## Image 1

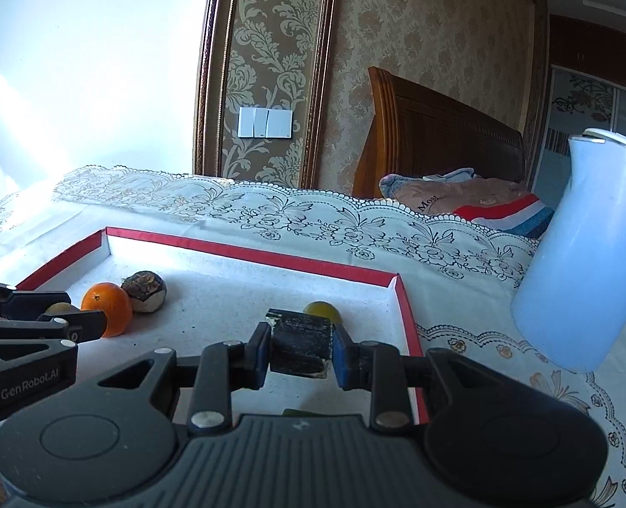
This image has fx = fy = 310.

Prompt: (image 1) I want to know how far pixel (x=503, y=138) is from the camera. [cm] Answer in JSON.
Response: {"answer_cm": 174.0}

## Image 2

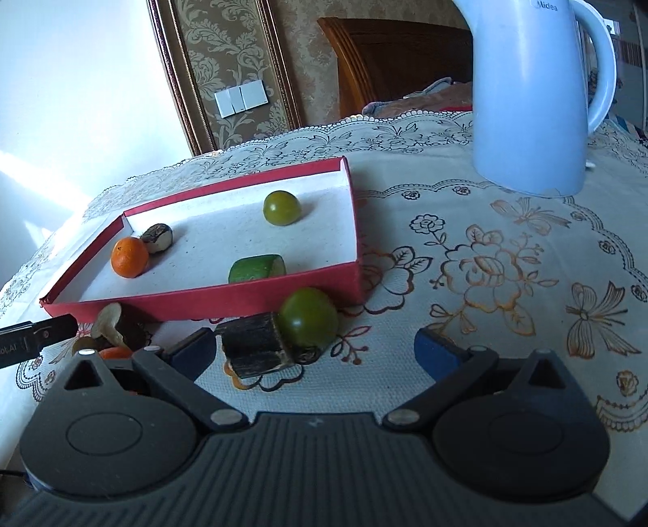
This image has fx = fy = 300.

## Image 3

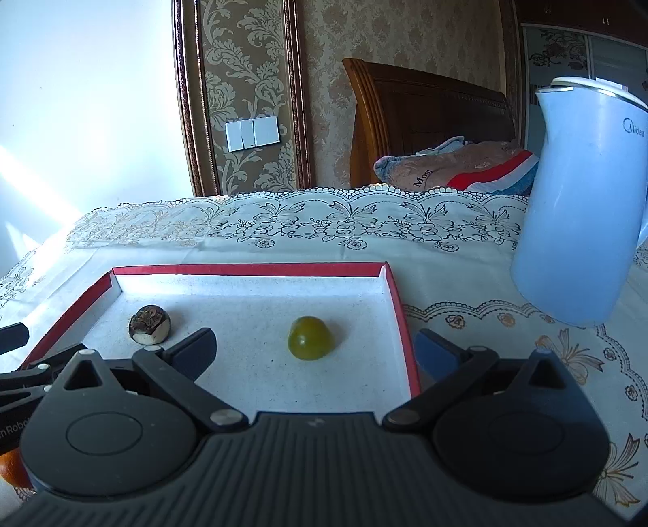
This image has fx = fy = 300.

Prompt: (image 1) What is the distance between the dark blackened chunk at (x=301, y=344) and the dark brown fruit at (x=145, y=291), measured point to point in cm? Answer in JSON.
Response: {"answer_cm": 16.6}

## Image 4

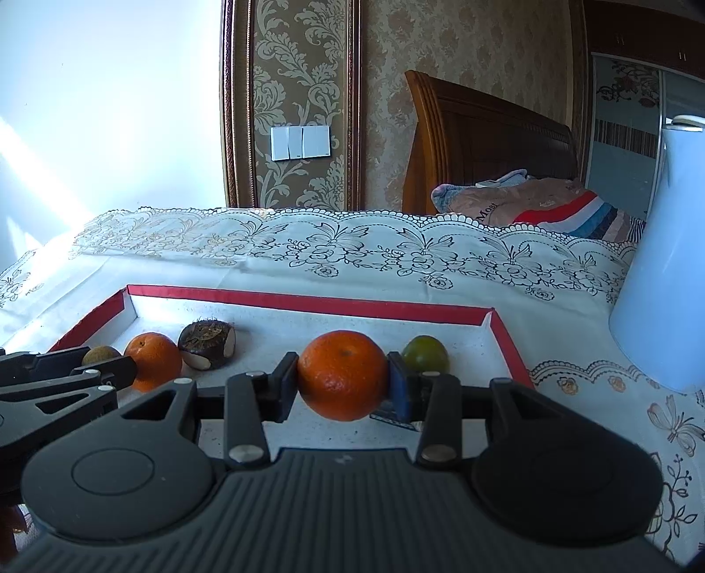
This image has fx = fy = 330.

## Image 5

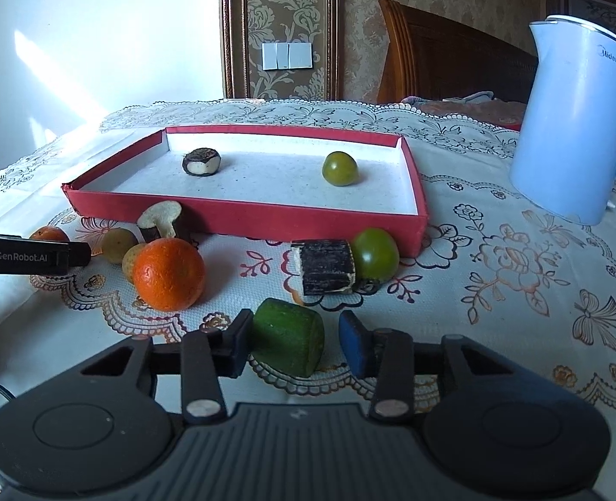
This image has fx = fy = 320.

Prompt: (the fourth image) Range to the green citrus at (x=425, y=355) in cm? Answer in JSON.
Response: {"answer_cm": 18.9}

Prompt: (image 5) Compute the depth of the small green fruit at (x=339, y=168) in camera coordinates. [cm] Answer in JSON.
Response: {"answer_cm": 28.9}

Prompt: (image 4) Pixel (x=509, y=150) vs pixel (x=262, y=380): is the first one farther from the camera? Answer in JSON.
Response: {"answer": true}

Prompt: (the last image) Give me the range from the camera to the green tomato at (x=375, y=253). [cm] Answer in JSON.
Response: {"answer_cm": 18.4}

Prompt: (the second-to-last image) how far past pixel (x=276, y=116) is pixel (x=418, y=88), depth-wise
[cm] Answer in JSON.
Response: {"answer_cm": 19.6}

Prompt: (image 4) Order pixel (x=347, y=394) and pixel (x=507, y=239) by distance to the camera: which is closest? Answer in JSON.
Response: {"answer": "pixel (x=347, y=394)"}

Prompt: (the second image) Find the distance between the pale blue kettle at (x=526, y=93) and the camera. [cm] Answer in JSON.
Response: {"answer_cm": 20.1}

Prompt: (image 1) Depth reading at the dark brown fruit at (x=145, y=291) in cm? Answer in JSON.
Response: {"answer_cm": 22.9}

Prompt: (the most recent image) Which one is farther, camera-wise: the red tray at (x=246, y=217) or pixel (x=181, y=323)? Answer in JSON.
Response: {"answer": "red tray at (x=246, y=217)"}

